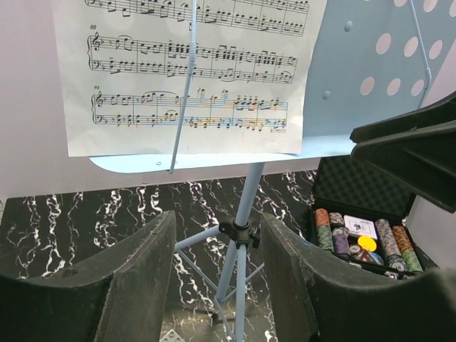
Q: Say whether the light-blue music stand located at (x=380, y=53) is less than 10 cm from the pincer tips. Yes or no?
A: No
